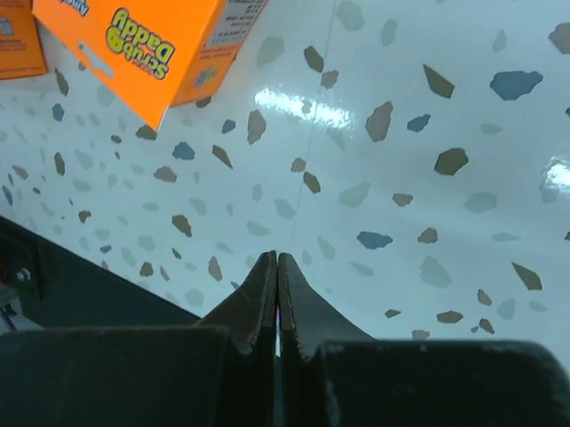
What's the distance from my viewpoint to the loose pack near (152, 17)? ~183 millimetres
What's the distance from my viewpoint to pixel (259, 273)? ~119 millimetres
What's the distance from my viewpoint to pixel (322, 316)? ~86 millimetres
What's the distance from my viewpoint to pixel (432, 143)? ~192 millimetres
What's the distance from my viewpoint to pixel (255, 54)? ~214 millimetres
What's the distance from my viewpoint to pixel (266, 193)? ~247 millimetres
